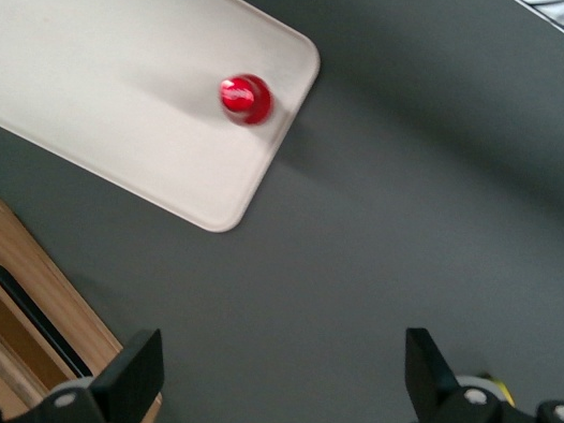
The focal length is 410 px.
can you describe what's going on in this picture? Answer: a pale tray with a shiny red object on it sits on a plain dark grey surface. part of a wooden item with a black bar shows at the lower left. two black gripper fingers poke in from the bottom edge.
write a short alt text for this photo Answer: a robot gripper's view of a grey surface with various items near the edges.
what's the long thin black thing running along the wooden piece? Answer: it looks like a black bar handle.
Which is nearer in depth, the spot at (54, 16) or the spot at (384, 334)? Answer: spot at (54, 16)
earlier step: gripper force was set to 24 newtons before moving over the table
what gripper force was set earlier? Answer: it was set to 24 newtons.
